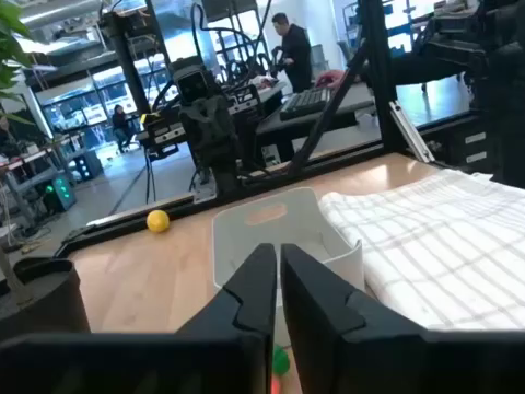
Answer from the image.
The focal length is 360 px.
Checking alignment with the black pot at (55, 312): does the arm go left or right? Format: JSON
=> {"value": "left"}
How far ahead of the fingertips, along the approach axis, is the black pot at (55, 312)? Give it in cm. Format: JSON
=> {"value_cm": 20.1}
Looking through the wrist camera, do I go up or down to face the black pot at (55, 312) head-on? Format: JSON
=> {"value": "down"}
